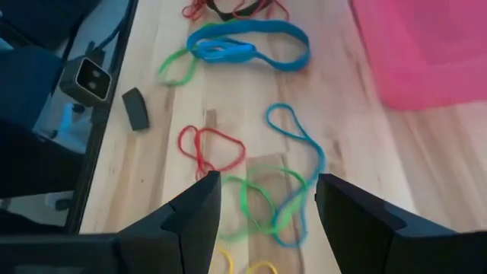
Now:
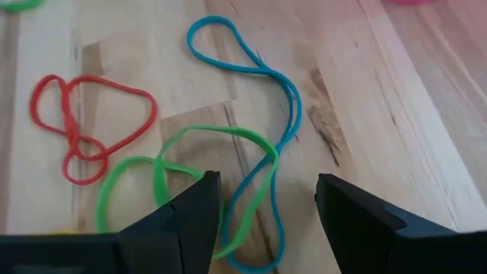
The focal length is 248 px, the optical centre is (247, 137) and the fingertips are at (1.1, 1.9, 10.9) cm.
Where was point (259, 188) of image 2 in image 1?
[296, 203]
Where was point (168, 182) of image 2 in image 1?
[247, 193]
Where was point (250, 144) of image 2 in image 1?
[294, 179]
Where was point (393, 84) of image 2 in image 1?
[382, 157]
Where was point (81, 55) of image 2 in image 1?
[205, 115]
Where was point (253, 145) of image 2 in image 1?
[295, 180]
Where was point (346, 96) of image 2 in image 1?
[353, 160]
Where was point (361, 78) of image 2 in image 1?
[363, 151]
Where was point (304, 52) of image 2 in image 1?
[331, 130]
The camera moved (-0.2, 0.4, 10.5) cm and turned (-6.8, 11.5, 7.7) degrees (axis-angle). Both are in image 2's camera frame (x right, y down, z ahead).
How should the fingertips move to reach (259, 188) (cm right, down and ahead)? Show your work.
Same point in image 1: (296, 203)
Lens distortion: small
Corrected for the turn = (296, 203) rotated by (6.8, -11.5, -7.7) degrees = (251, 168)
Disparity in y = 168 - 188 = -20 px
Pixels from centre = 168 - 137 = 31 px
Depth = (focal length * move down - pixels from centre * move ahead) / disparity = (248 * 0.4 - 31 * 10.5) / (-20) = (99.2 - 325.5) / (-20) = -226.3 / (-20) = 11.3 cm
Right of the camera = (x - centre x) * depth / focal length = (259 - 247) * 11.3 / 248 = 0.5 cm
Down from the camera = (y - centre y) * depth / focal length = (188 - 137) * 11.3 / 248 = 2.3 cm
Offset = (right, down, depth) - fingertips = (0.5, 2.3, 11.3) - (1.1, 1.9, 10.9) = (-0.6, 0.4, 0.4) cm
Between the fingers? yes
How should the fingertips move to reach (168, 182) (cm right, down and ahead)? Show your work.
Same point in image 1: (247, 193)
Lens distortion: small
Corrected for the turn = (247, 193) rotated by (6.8, -11.5, -7.7) degrees = (203, 166)
Disparity in x = 203 - 168 = 35 px
Pixels from centre = 203 - 247 = -44 px
Depth = (focal length * move right - pixels from centre * move ahead) / disparity = (248 * (-0.2) - (-44) * 10.5) / 35 = (-49.6 - (-462)) / 35 = 412.4 / 35 = 11.8 cm
Right of the camera = (x - centre x) * depth / focal length = (168 - 247) * 11.8 / 248 = -3.8 cm
Down from the camera = (y - centre y) * depth / focal length = (182 - 137) * 11.8 / 248 = 2.1 cm
Offset = (right, down, depth) - fingertips = (-3.8, 2.1, 11.8) - (1.1, 1.9, 10.9) = (-4.9, 0.2, 0.9) cm
Between the fingers? maybe
